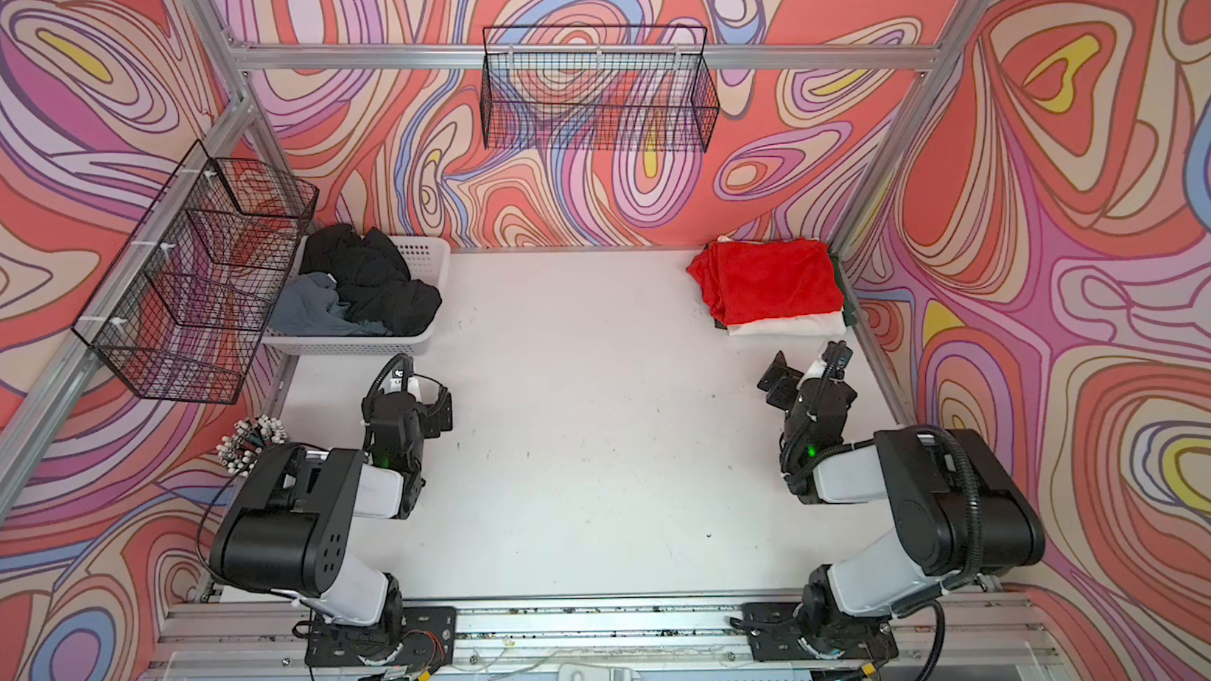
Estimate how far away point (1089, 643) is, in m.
0.687
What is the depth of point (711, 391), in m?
1.004
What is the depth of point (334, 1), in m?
0.884
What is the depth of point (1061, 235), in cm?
71.6
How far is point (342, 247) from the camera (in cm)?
107.1
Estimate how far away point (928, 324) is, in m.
0.999
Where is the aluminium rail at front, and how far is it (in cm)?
(197, 640), 75.5 cm
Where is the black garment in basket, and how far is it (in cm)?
(371, 275), 106.8 cm
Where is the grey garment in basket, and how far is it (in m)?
(309, 305), 1.014 m
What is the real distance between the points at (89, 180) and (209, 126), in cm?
27.4
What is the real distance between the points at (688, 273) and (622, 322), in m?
0.188
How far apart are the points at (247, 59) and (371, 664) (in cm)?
95.3
